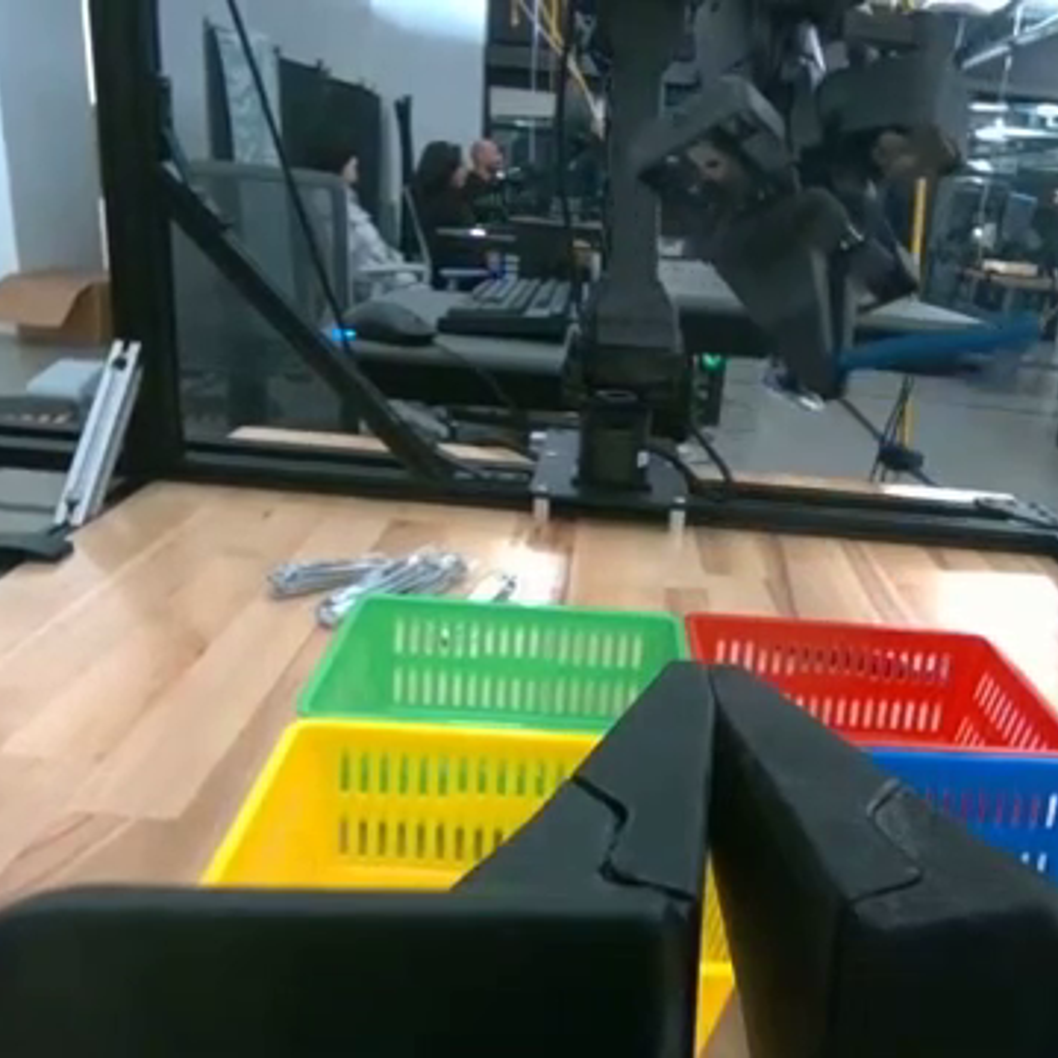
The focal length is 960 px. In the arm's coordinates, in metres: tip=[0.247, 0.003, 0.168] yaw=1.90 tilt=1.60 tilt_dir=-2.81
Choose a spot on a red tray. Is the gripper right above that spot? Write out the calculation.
Red tray: at (909, 689)
Spot straight below the gripper: below the picture
Gap right in the picture: about 0.143 m
Gap up in the picture: about 0.324 m
Picture right, in the arm's axes = (cos(yaw), sin(yaw)) = (cos(1.90), sin(1.90)) = (-0.323, 0.946)
Picture up, in the arm's axes = (-sin(yaw), cos(yaw)) = (-0.946, -0.323)
Move = gap right * picture right + gap up * picture up = 0.143 * (-0.323, 0.946) + 0.324 * (-0.946, -0.323) = (-0.353, 0.031) m
Goal = tip + move = (0.247, 0.003) + (-0.353, 0.031) = (-0.106, 0.034) m
Length of the move = sqrt((-0.353)^2 + 0.031^2) = 0.354 m
Lined up (within 0.02 m)? 0.354 >= 0.02, so no
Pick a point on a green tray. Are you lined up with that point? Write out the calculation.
Green tray: at (433, 662)
Spot straight below the gripper: below the picture
Gap right in the picture: about -0.089 m
Gap up in the picture: about 0.312 m
Picture right, in the arm's axes = (cos(yaw), sin(yaw)) = (cos(1.90), sin(1.90)) = (-0.323, 0.946)
Picture up, in the arm's axes = (-sin(yaw), cos(yaw)) = (-0.946, -0.323)
Move = gap right * picture right + gap up * picture up = -0.089 * (-0.323, 0.946) + 0.312 * (-0.946, -0.323) = (-0.266, -0.185) m
Goal = tip + move = (0.247, 0.003) + (-0.266, -0.185) = (-0.019, -0.182) m
Length of the move = sqrt((-0.266)^2 + (-0.185)^2) = 0.324 m
Lined up (within 0.02 m)? 0.324 >= 0.02, so no
